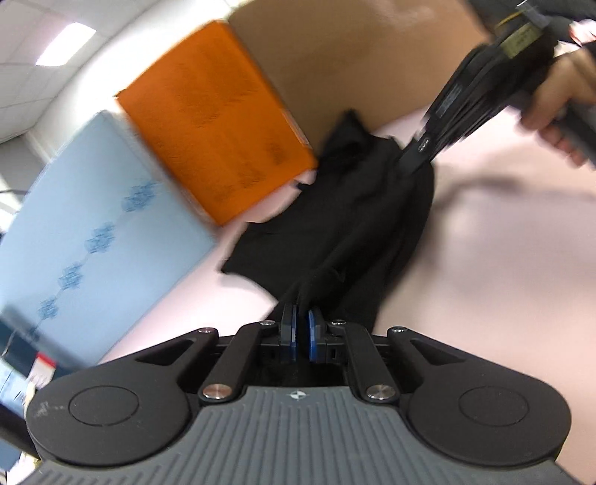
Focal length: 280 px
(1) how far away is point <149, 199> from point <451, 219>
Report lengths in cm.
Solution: It's about 37.6 centimetres.
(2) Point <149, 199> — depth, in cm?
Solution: 35.3 centimetres.
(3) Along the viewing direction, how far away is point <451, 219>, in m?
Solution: Roughly 0.219 metres.
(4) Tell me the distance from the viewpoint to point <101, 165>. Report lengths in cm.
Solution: Around 29.8 centimetres.
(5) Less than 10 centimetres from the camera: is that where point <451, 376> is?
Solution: Yes.
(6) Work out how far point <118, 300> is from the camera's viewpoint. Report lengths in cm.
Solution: Close to 37.8 centimetres.
